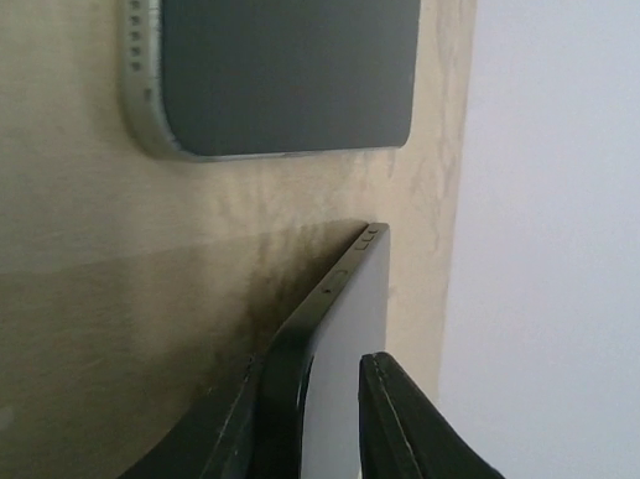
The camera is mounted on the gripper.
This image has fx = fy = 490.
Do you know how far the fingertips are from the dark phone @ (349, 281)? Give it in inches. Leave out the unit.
1.4

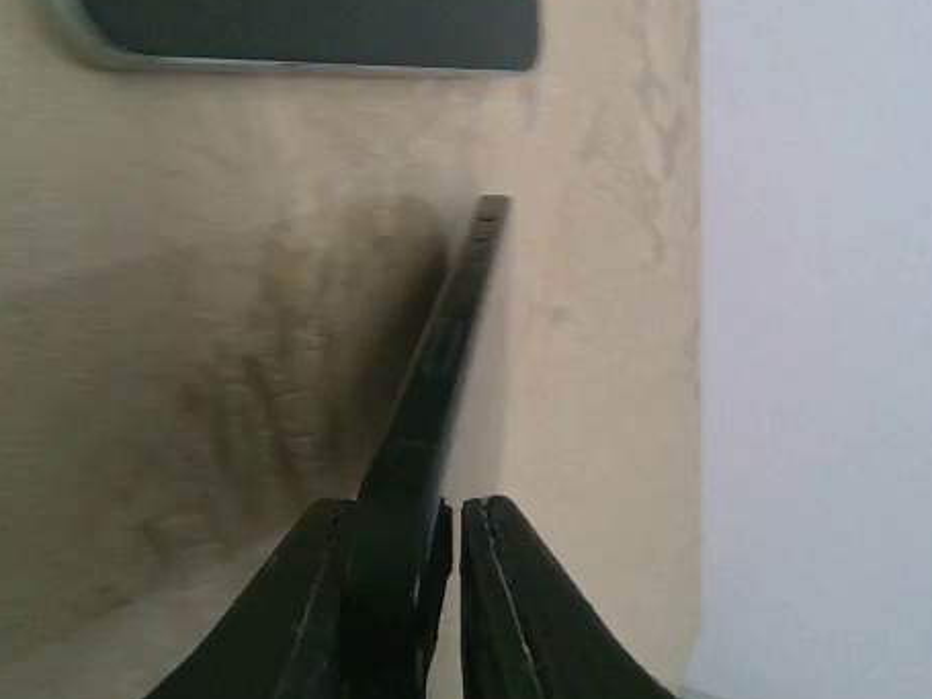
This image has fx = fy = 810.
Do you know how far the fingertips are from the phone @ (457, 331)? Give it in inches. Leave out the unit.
1.5

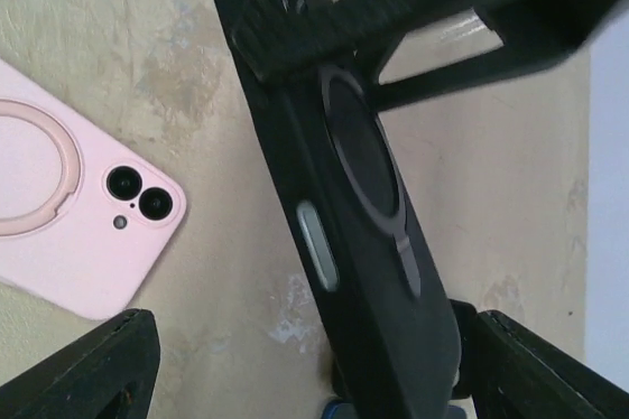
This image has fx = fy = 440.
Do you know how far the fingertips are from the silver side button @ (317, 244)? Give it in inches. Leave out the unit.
0.8

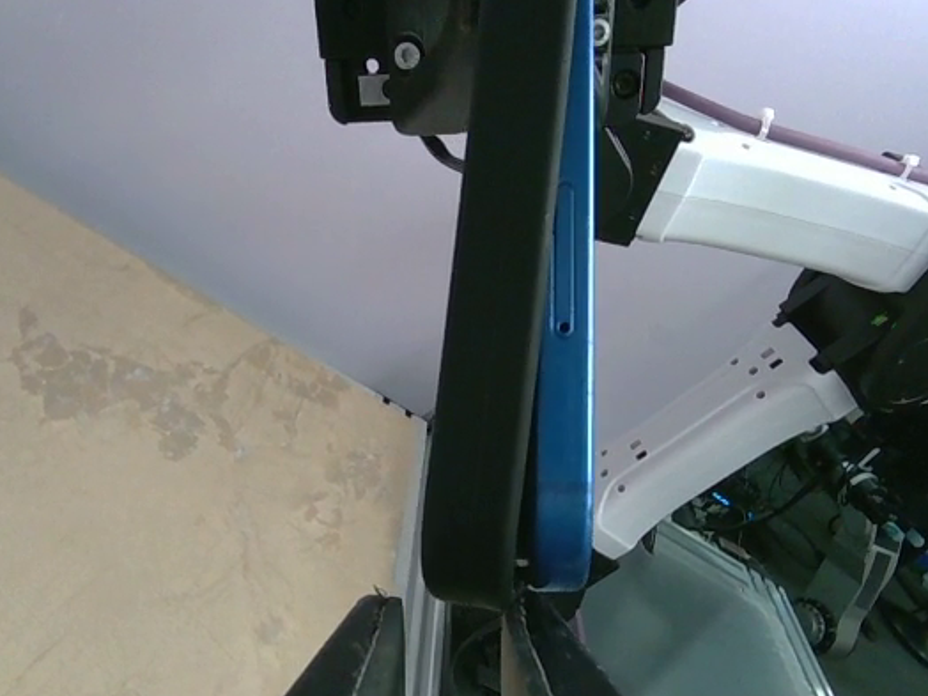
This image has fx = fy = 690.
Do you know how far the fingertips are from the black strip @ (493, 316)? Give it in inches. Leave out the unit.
1.7

